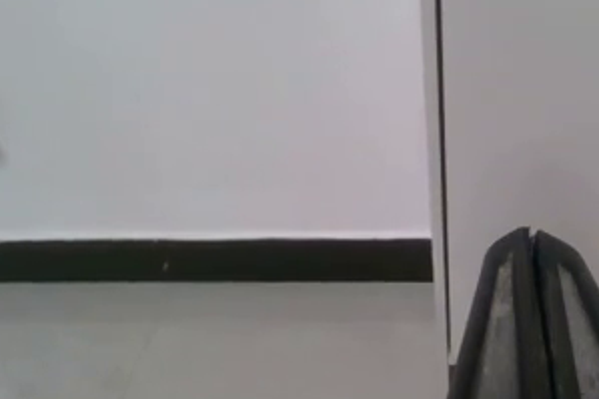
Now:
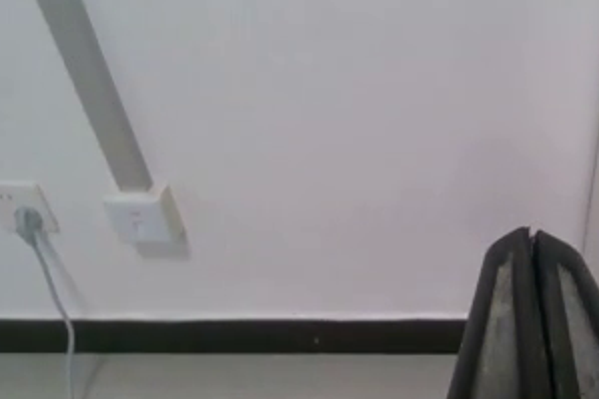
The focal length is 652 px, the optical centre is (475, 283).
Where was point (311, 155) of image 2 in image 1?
[111, 29]
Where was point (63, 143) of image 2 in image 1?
out of view
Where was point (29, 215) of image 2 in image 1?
out of view
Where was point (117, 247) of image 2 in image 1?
out of view
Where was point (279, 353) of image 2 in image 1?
[123, 280]
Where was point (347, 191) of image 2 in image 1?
[161, 74]
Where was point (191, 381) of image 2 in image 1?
[19, 309]
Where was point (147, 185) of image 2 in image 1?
out of view
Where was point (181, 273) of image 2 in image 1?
out of view
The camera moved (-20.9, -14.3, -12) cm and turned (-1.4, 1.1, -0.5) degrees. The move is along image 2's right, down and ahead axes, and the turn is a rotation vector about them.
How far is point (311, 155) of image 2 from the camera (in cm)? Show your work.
In image 1: (111, 29)
Lens distortion: small
Corrected for the turn = (111, 29) rotated by (1.4, -1.1, 0.5) degrees = (93, 4)
Parallax in x = 93 - 311 = -218 px
Pixels from centre = 93 - 475 = -382 px
Depth = (focal length * move right - pixels from centre * move ahead) / parallax = (652 * (-20.9) - (-382) * (-12)) / (-218) = (-13626.8 - 4584) / (-218) = -18210.8 / (-218) = 83.5 cm
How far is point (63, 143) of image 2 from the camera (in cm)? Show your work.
In image 1: out of view, so can't triangulate
Depth ≈ 79.8 cm
